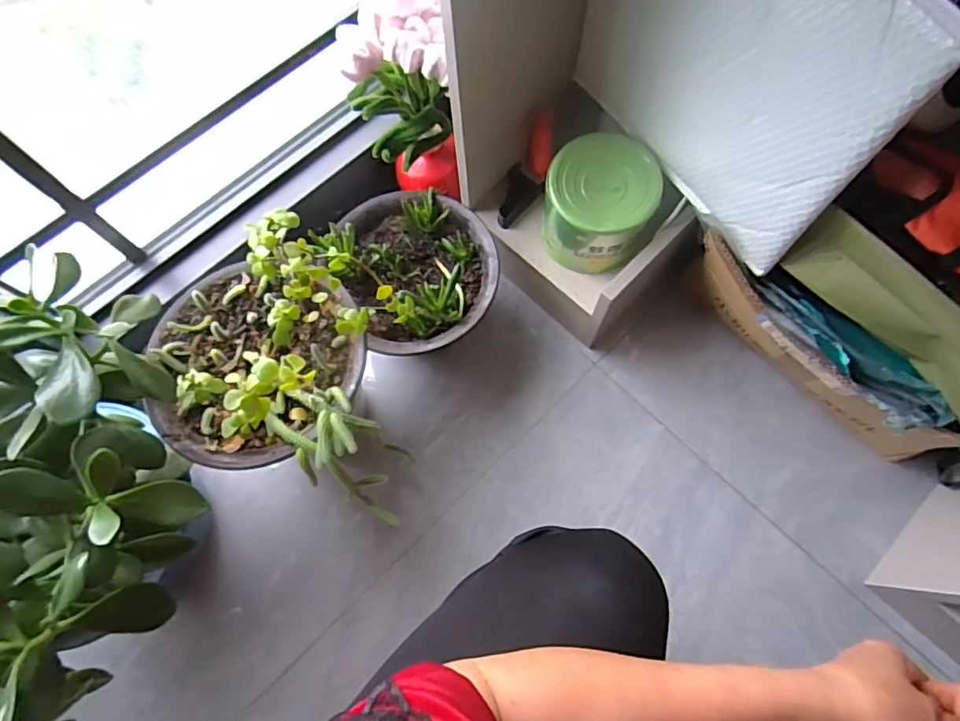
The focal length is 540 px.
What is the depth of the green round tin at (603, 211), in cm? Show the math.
Edge pixels: (600, 132), (600, 274)
True size ≈ 18.0 cm
Apparent size = 274 − 132 = 142 px
Distance from the camera = focal length × true size ÷ apparent size = 540 × 18.0 ÷ 142 = 68.5 cm
